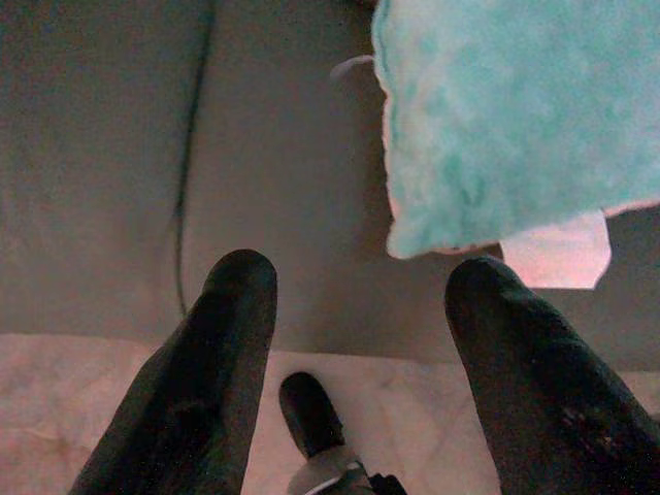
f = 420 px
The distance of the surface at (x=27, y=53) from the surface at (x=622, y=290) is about 311 mm.
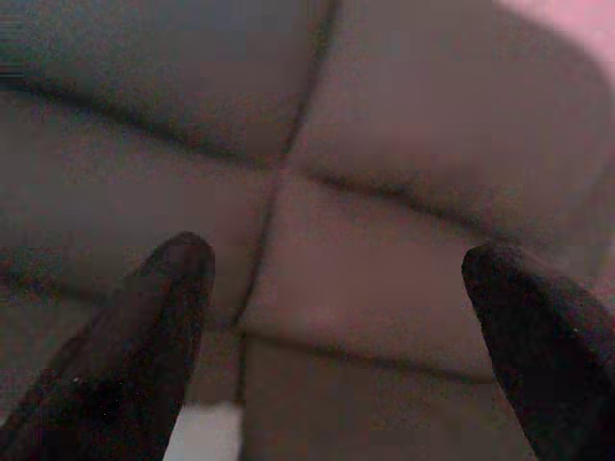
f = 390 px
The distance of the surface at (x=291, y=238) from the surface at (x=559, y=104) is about 415 mm.
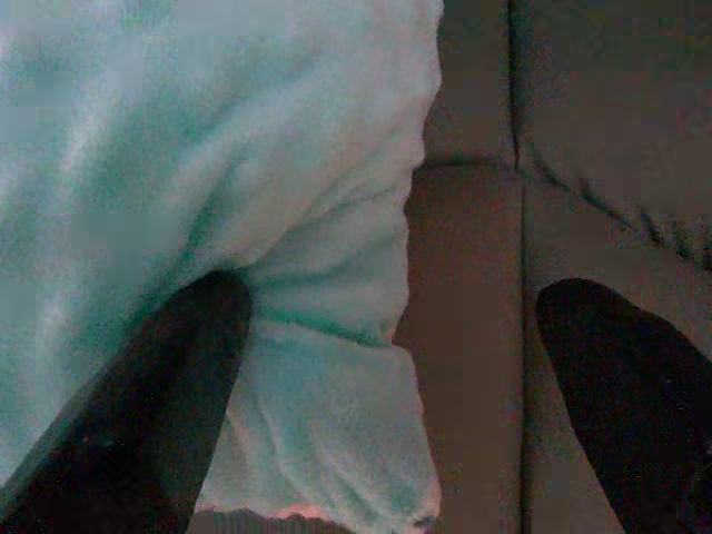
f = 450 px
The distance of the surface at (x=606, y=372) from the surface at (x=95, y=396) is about 81 mm.
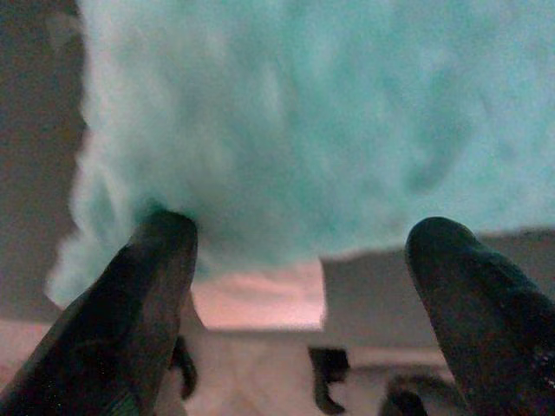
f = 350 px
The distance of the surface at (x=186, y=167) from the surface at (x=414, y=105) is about 59 mm.
